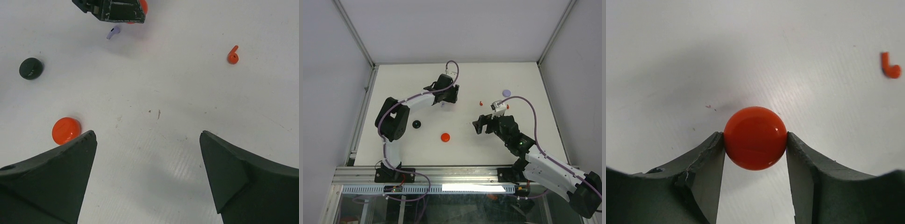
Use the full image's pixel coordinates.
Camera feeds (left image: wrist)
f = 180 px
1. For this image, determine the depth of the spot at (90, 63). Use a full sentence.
The distance between the camera and the spot at (90, 63) comes out to 358 millimetres.
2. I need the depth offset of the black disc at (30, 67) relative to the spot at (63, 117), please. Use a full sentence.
In this image, the black disc at (30, 67) is behind the spot at (63, 117) by roughly 60 millimetres.
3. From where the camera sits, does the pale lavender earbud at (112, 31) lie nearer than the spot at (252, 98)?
no
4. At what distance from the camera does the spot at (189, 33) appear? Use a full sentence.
From the lens, the spot at (189, 33) is about 322 millimetres away.
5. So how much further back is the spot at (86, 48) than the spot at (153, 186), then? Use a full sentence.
Measured from the camera, the spot at (86, 48) sits behind the spot at (153, 186) by 118 millimetres.
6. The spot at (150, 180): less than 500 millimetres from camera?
yes
